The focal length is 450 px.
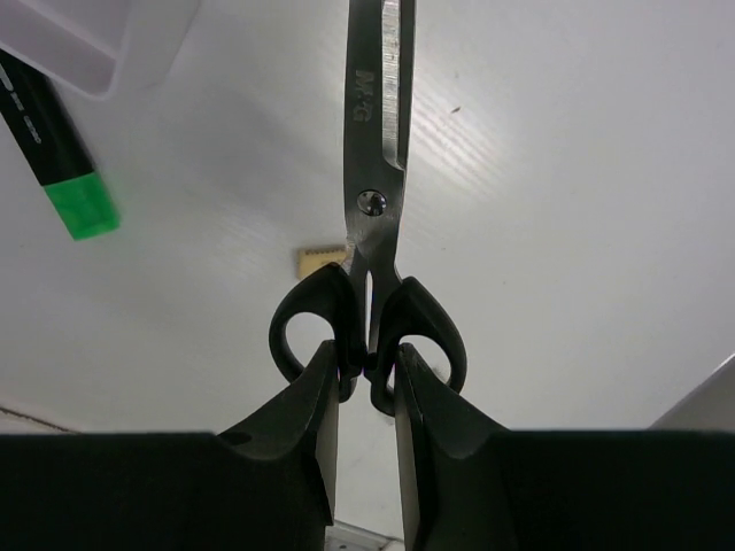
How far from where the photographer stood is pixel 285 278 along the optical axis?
0.288 metres

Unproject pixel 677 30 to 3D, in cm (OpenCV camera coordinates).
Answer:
(16.9, -14.1, 25.1)

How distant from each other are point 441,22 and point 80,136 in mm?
196

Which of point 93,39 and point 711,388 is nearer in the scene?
point 93,39

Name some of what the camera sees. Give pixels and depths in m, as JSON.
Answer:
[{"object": "scissors", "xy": [372, 208], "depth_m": 0.106}]

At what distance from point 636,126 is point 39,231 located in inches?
14.03

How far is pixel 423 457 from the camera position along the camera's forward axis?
5.1 centimetres

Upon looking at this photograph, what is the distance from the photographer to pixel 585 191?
28.9cm

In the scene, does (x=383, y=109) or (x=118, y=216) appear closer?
(x=383, y=109)

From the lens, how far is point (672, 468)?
1.27 inches

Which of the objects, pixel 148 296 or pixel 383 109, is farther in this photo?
pixel 148 296

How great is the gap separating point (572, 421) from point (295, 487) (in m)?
0.399

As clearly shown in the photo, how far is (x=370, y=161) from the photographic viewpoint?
9.8 cm

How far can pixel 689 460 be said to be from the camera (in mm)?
33

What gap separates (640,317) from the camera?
0.346 meters

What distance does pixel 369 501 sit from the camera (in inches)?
15.82

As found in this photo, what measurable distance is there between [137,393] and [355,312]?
0.829 ft

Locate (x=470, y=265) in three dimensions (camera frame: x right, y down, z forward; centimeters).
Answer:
(6.3, -1.0, 30.2)
